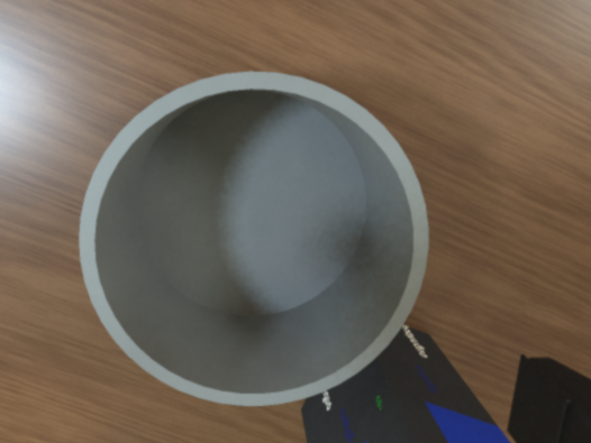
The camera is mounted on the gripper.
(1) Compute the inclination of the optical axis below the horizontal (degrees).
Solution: 75 degrees
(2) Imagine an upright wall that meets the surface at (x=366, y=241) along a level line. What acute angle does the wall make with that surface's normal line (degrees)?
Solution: 88 degrees
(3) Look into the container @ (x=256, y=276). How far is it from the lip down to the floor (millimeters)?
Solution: 61 millimeters
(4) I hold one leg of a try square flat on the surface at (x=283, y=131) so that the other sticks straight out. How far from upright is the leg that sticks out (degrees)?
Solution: 0 degrees
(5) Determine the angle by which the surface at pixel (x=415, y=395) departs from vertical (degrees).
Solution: 0 degrees
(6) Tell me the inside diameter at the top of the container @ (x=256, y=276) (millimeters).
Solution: 97 millimeters
